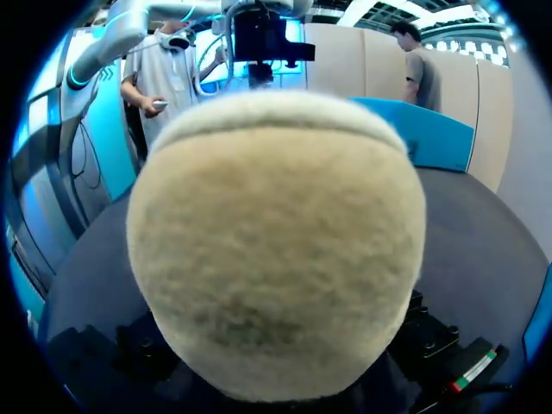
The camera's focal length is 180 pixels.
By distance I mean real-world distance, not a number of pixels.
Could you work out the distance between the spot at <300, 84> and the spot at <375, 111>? 5 ft
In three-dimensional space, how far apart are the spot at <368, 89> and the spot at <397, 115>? 6 ft
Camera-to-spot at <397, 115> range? 1 ft
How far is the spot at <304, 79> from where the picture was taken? 5 ft
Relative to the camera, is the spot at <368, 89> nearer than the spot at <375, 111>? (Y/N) N
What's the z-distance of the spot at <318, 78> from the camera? 5 ft
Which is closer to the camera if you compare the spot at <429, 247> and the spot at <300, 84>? the spot at <429, 247>
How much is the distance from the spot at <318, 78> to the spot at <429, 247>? 6 ft
